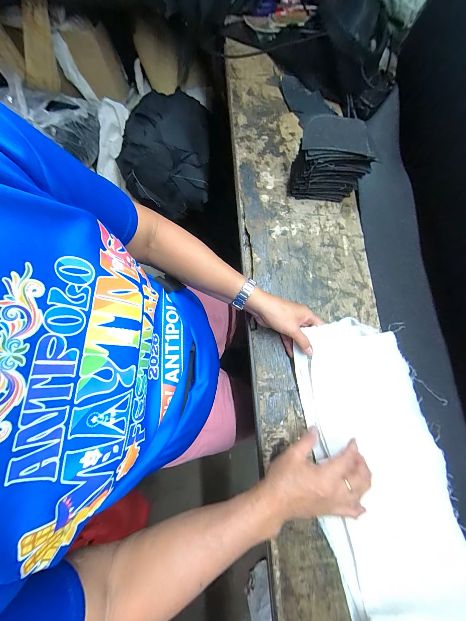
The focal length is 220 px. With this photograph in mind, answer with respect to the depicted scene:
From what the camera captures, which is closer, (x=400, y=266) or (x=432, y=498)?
(x=432, y=498)

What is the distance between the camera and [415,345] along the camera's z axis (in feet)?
1.339

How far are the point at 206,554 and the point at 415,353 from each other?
441mm

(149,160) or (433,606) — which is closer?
(433,606)

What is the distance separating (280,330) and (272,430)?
17.4 centimetres

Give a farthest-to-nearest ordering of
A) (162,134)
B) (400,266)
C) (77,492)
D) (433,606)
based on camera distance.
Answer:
(162,134), (400,266), (433,606), (77,492)

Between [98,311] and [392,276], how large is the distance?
50.3 cm

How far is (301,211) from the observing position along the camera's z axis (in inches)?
18.57

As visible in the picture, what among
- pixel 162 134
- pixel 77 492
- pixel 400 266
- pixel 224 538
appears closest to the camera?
pixel 77 492

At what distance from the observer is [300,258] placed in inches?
17.64

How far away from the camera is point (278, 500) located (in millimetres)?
280

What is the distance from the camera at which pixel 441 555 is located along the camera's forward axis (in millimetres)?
317

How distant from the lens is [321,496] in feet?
0.905

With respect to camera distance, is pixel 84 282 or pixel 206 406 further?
pixel 206 406

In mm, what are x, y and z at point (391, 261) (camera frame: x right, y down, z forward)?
(316, -97, 446)

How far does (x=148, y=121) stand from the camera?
0.707 meters

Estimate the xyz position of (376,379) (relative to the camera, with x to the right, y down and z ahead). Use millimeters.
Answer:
(251, 121, 390)

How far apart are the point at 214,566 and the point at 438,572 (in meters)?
0.319

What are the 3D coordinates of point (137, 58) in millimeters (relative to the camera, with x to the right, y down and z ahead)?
(-428, -1136, 1004)

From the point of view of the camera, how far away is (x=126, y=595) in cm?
22.5

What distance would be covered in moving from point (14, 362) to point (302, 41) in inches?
28.49

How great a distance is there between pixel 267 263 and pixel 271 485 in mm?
356

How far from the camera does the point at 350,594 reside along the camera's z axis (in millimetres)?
326
